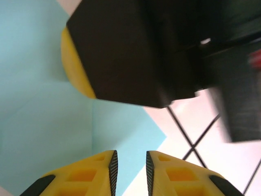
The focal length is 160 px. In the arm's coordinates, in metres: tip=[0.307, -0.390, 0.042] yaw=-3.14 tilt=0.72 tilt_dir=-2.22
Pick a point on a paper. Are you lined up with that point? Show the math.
Paper: at (45, 122)
Going straight down, the gripper lands at: (112, 148)
Gap right in the picture ≈ -0.046 m
Gap up in the picture ≈ 0.019 m
Picture right, in the arm's axes = (cos(yaw), sin(yaw)) = (cos(-3.14), sin(-3.14)) = (-1.000, -0.002)
Picture up, in the arm's axes = (-sin(yaw), cos(yaw)) = (0.002, -1.000)
Move = gap right × picture right + gap up × picture up = -0.046 × (-1.000, -0.002) + 0.019 × (0.002, -1.000) = (0.046, -0.019) m
Goal = tip + move = (0.307, -0.390) + (0.046, -0.019) = (0.353, -0.409) m
Length of the move = √(0.046² + (-0.019)²) = 0.050 m
Lined up (within 0.02 m)? 0.050 ≥ 0.02, so no
